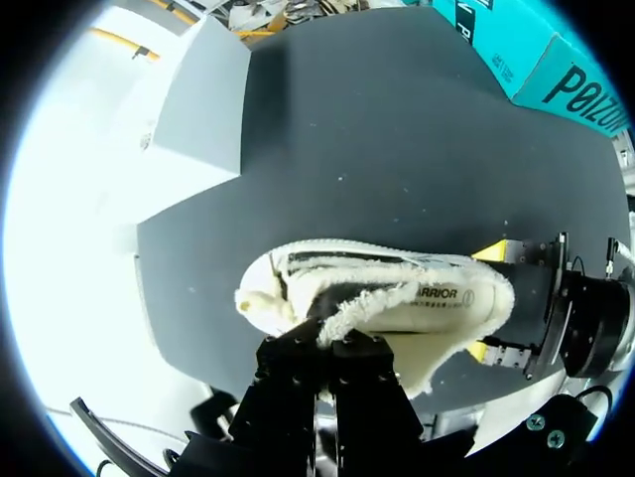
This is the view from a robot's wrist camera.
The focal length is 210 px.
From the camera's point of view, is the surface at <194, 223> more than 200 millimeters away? Yes.
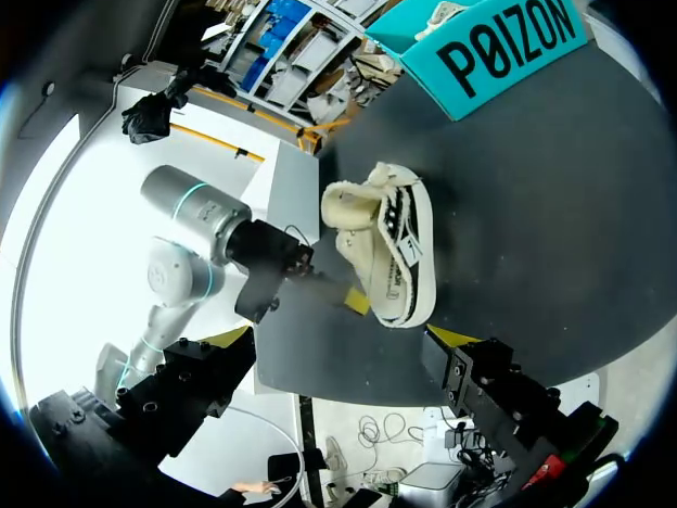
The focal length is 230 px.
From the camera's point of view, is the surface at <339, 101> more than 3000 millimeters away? No.
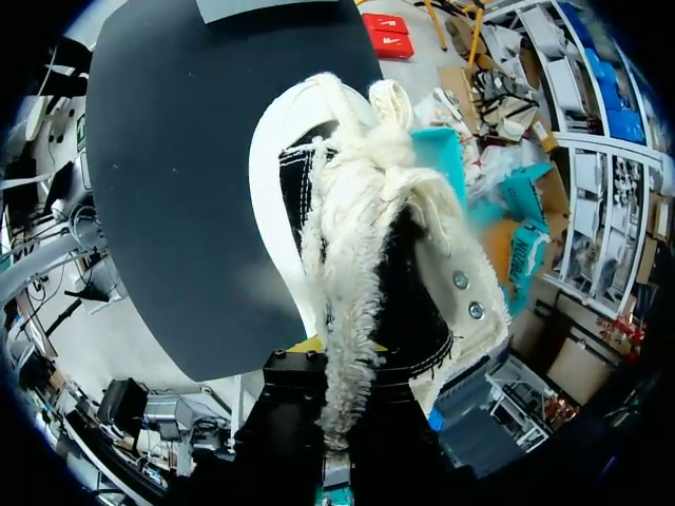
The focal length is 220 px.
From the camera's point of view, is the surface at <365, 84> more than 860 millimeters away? No.
